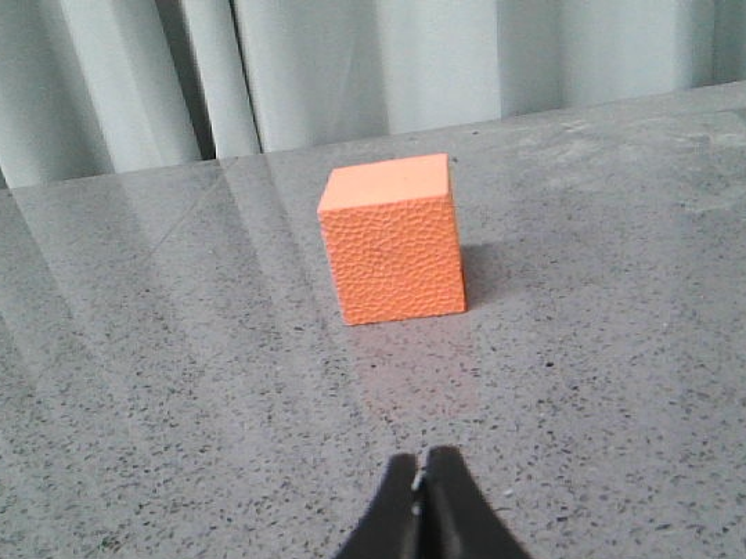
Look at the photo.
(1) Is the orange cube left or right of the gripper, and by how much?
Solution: Left: 1.8 centimeters.
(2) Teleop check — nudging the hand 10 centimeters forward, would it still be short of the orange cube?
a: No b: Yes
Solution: b
